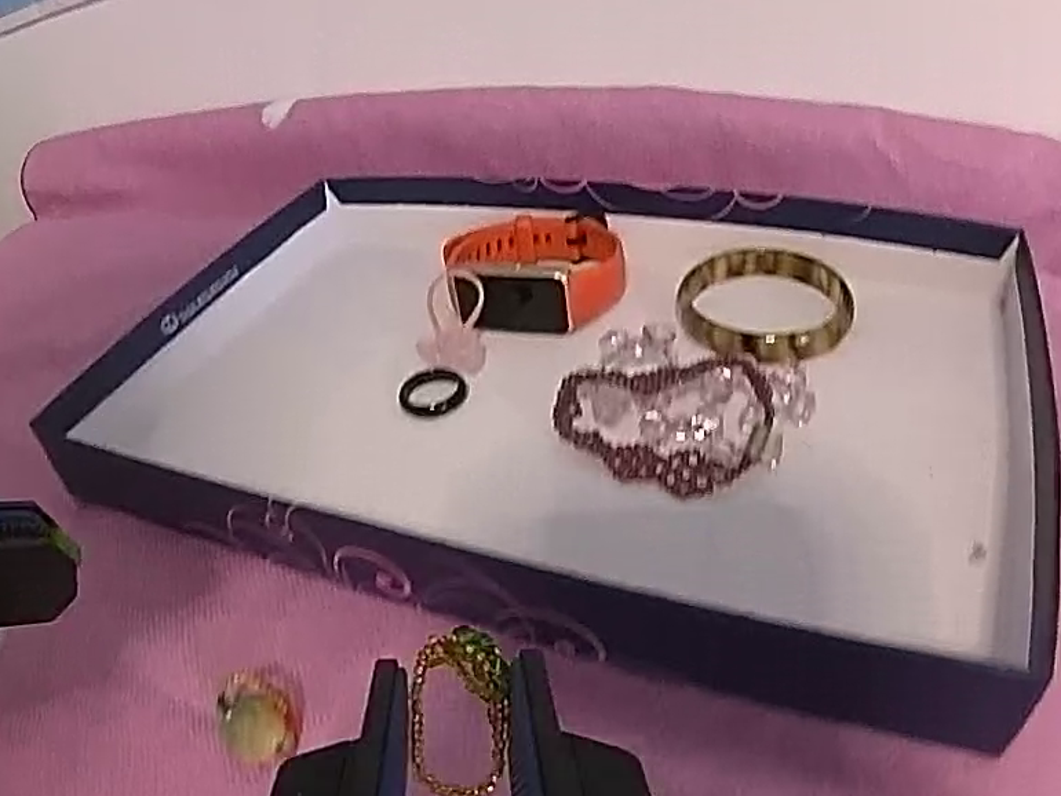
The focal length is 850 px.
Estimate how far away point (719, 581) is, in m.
0.198
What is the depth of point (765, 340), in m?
0.248
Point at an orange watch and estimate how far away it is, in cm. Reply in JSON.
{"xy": [550, 278], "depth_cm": 27.3}
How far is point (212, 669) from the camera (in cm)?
21.0
